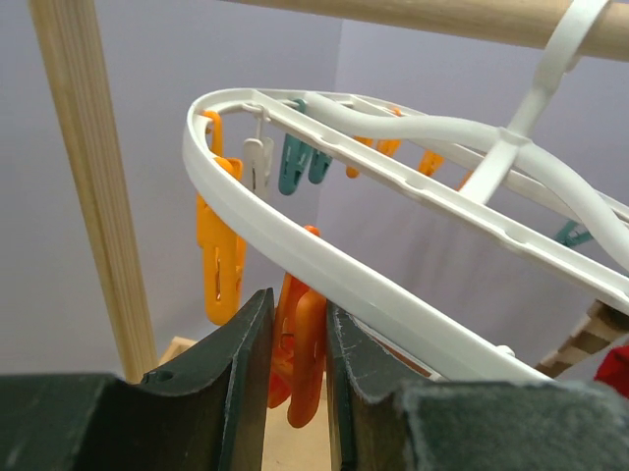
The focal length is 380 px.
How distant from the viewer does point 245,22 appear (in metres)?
0.52

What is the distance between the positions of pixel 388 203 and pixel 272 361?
0.62 metres

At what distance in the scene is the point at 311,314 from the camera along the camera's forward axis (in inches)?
5.11

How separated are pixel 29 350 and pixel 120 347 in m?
0.14

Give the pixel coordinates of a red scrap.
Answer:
(618, 368)

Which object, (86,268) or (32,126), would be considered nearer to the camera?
(32,126)

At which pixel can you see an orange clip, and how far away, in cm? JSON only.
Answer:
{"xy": [307, 343], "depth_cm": 13.3}

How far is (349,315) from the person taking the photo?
0.12 metres

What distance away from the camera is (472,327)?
70.1cm

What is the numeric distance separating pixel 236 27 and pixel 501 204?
0.47 m

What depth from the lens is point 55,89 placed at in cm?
28.7

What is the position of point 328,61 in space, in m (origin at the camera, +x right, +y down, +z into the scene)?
(0.014, -0.319, 0.685)

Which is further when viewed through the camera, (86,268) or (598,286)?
(86,268)

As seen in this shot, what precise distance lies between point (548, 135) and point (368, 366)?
56.0 cm

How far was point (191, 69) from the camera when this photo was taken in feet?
1.58

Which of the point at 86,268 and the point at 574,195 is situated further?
the point at 86,268

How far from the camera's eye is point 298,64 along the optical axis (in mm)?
629

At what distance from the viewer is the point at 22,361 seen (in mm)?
474

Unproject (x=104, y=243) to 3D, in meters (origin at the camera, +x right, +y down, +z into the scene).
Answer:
(-0.202, 0.005, 0.355)
